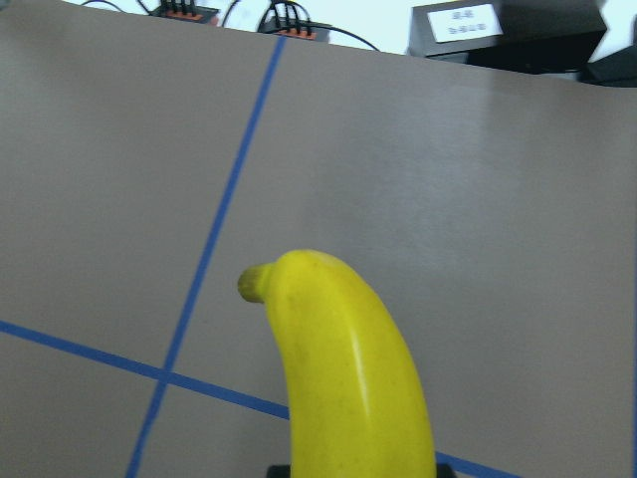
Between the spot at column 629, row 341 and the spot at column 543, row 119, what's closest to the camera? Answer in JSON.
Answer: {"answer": "spot at column 629, row 341"}
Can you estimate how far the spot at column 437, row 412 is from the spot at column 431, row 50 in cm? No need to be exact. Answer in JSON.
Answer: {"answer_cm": 42}
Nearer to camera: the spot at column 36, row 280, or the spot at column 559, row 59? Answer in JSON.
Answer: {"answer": "spot at column 36, row 280"}
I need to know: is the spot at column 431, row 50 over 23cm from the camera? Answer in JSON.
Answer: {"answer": true}
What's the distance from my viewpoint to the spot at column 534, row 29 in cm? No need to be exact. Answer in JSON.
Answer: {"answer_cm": 56}
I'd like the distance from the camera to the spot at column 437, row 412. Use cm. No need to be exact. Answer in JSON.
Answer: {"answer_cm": 39}
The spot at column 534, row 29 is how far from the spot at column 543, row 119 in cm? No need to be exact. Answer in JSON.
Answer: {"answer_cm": 16}
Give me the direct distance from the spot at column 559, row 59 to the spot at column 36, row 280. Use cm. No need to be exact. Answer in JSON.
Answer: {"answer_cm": 66}
